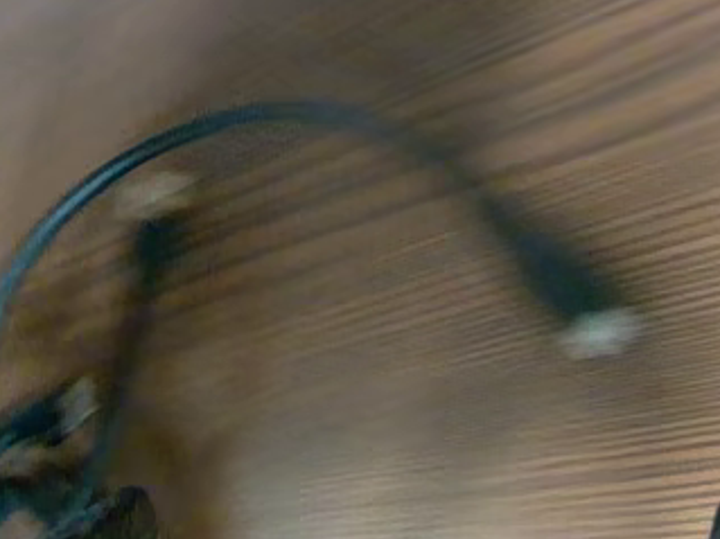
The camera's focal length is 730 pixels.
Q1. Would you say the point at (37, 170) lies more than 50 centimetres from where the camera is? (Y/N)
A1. N

